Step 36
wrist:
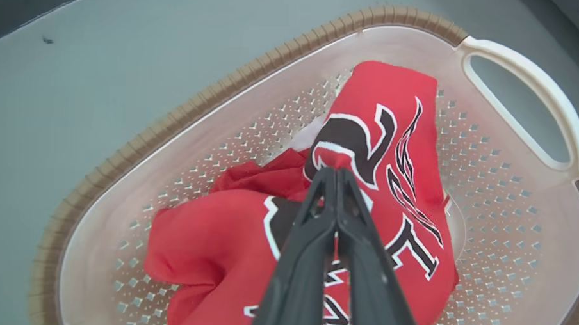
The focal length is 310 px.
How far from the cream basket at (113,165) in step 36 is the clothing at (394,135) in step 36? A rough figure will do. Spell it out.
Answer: one hundred forty-three millimetres
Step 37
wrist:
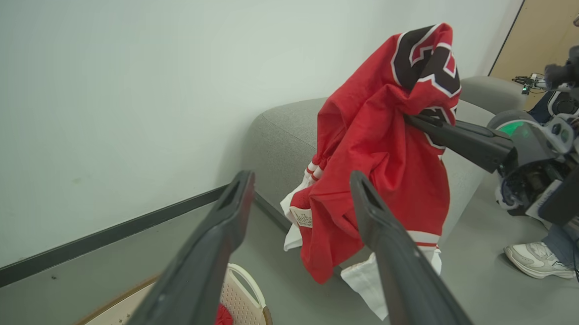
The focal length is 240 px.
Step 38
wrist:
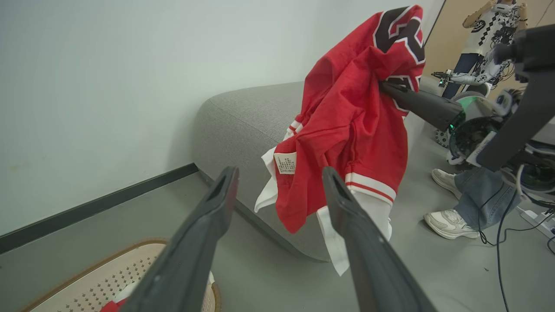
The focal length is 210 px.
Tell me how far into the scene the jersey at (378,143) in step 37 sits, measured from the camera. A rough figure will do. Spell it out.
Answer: two hundred nine millimetres
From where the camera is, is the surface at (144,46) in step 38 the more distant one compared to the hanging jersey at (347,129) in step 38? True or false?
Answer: true
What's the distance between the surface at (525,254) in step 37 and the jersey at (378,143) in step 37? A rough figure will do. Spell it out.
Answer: eight hundred seventy-five millimetres
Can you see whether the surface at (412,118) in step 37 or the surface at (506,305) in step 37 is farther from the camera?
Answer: the surface at (506,305) in step 37
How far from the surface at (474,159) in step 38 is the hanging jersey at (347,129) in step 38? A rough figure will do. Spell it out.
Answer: one hundred twelve millimetres
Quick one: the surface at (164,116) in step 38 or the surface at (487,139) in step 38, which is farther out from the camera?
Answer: the surface at (164,116) in step 38
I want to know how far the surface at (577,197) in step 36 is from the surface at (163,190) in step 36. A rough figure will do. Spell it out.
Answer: two hundred sixty-nine millimetres
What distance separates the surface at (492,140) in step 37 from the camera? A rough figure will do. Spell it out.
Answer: one hundred eighty-two millimetres
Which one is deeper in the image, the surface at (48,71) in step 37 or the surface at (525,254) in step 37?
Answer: the surface at (525,254) in step 37
